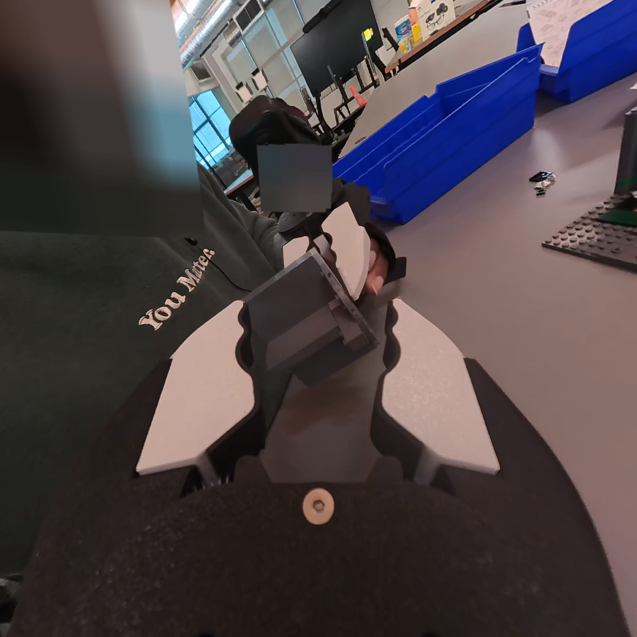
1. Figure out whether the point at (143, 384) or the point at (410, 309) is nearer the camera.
the point at (143, 384)
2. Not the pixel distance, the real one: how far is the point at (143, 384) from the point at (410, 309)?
approximately 4.0 inches
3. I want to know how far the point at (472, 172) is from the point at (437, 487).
approximately 20.3 inches
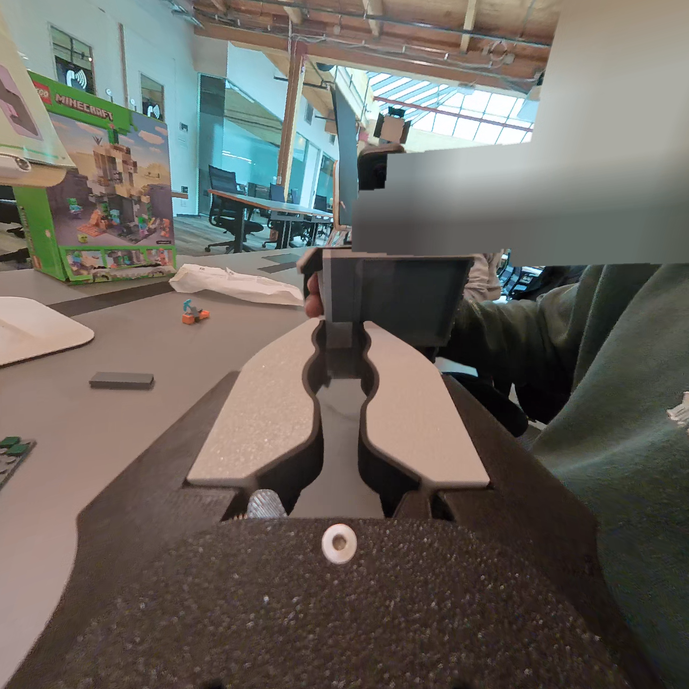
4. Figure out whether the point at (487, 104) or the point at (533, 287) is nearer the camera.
the point at (533, 287)
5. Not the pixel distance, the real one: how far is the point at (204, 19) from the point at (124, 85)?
approximately 67.9 inches
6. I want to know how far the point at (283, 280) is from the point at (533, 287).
approximately 43.2 inches
